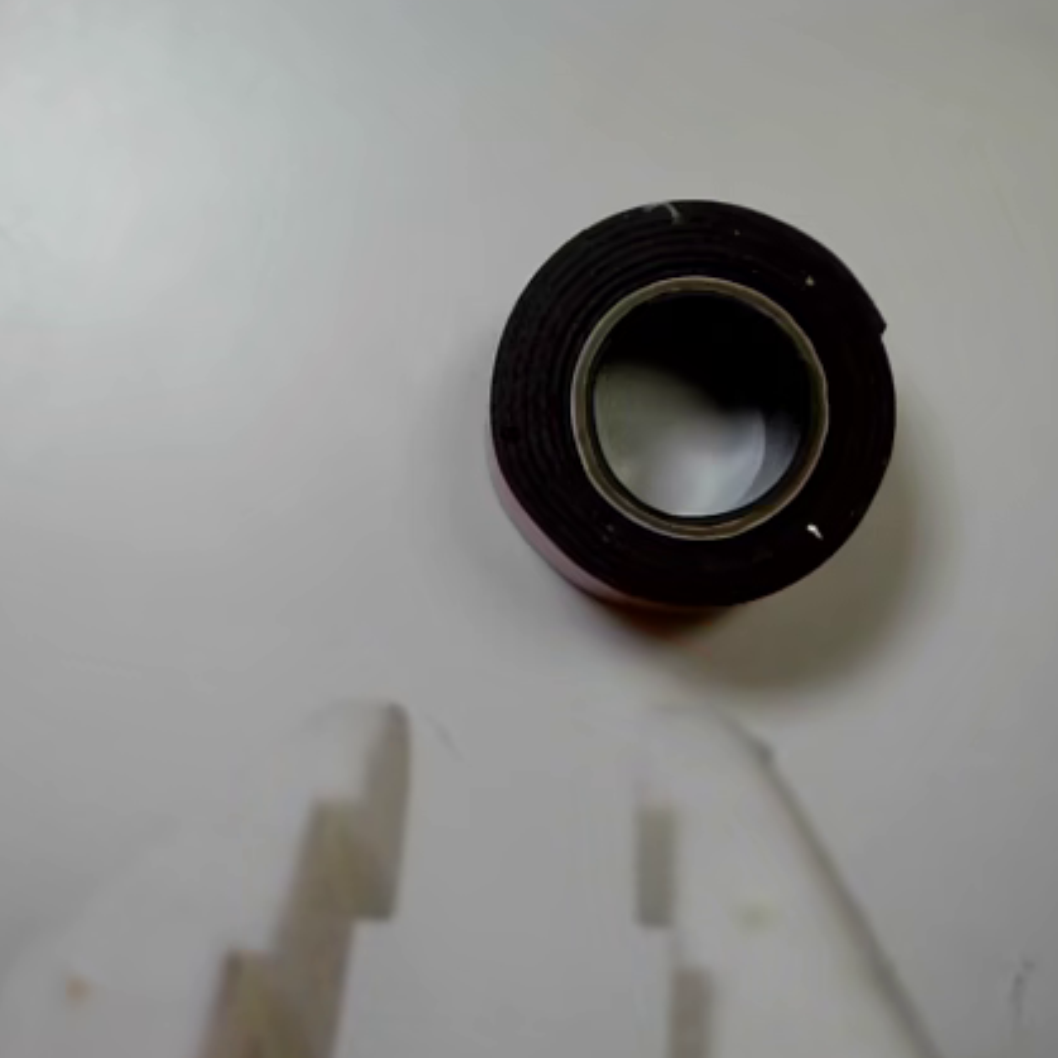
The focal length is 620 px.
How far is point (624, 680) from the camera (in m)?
0.175
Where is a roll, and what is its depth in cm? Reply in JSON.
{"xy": [539, 425], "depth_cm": 15.2}
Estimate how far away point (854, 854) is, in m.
0.178
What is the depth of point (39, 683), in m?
0.168
